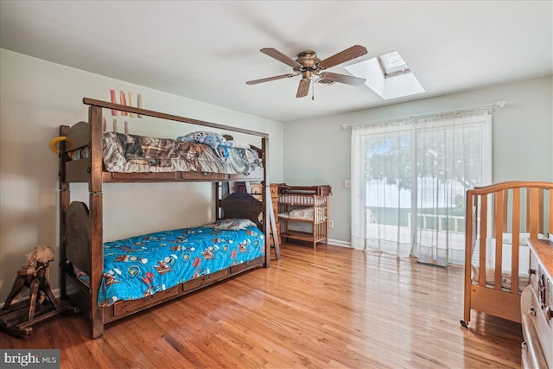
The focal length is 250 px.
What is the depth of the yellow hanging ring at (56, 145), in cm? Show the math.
Edges: (65, 136), (55, 153)
Physical span ≈ 19.4 cm
Span in the image = √((65 - 55)² + (153 - 136)²) = 20 px
Distance = focal length × physical span / span in the image = 250 × 19.4 / 20 = 242.5 cm
